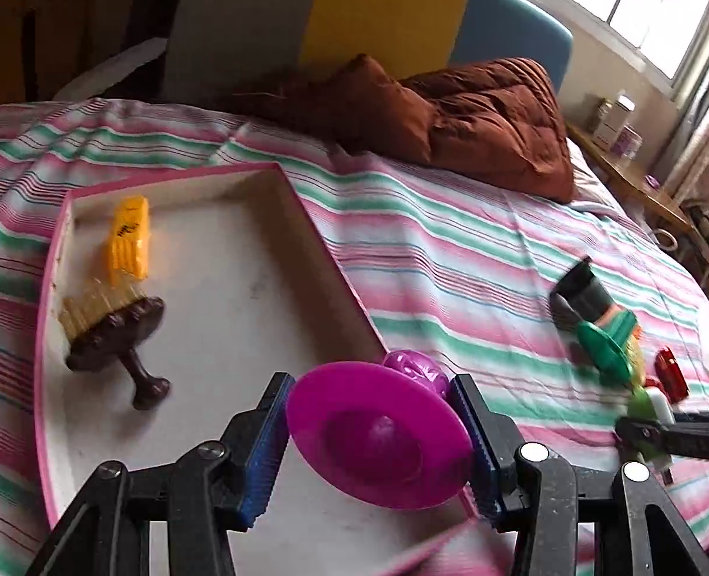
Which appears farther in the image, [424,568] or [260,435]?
[424,568]

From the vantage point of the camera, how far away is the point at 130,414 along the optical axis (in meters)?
0.156

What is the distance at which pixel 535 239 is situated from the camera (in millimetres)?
398

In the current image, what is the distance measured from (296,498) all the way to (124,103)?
507 millimetres

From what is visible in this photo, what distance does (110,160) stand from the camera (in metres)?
0.294

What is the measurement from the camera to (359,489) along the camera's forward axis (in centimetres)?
9.7

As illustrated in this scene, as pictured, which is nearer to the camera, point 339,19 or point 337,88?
point 337,88

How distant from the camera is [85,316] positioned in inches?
5.21

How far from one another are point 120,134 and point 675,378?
70.0 cm

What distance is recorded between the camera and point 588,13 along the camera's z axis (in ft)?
2.758

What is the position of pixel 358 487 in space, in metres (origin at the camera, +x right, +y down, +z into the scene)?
(0.001, 0.060, 0.097)

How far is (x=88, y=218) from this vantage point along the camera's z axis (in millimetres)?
230

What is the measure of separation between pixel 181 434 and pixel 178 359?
4.5 cm

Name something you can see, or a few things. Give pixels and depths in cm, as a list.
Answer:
- brown brush [110, 340]: 13.2 cm
- magenta goblet [380, 440]: 9.3 cm
- pink-rimmed tray [241, 286]: 23.1 cm
- yellow block [128, 240]: 19.3 cm
- striped bed [462, 252]: 33.1 cm

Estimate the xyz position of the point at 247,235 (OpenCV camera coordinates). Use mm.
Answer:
(-81, -39, 264)

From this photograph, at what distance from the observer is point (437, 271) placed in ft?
0.974

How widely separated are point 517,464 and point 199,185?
28.5 cm

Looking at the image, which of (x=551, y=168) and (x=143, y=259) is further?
(x=551, y=168)
